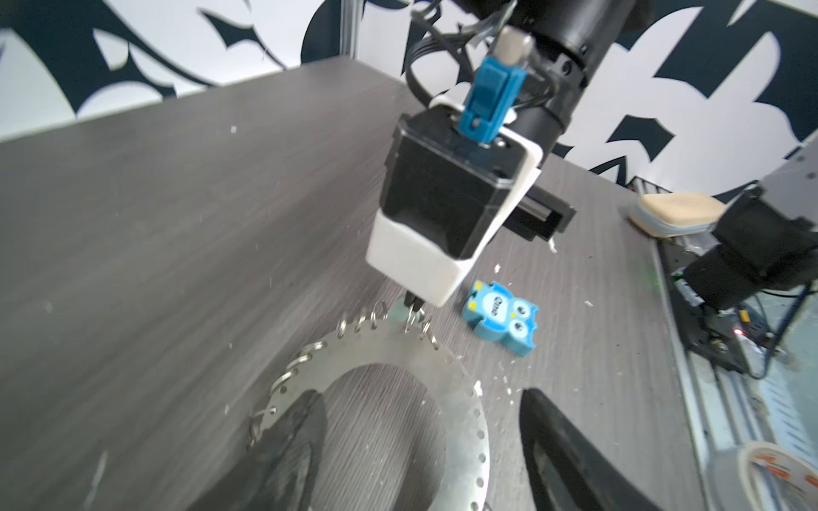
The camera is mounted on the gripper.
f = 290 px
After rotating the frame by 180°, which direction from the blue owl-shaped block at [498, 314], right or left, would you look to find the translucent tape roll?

left

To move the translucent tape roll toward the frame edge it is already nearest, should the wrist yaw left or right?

left

